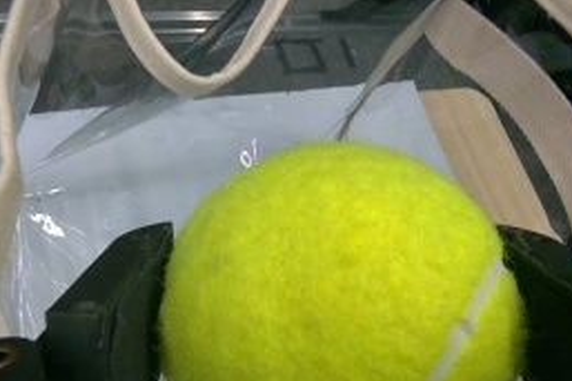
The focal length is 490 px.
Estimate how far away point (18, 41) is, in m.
0.122
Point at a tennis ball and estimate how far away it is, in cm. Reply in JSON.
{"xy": [341, 326], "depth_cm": 6.7}
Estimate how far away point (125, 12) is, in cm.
14.9
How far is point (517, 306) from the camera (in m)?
0.080
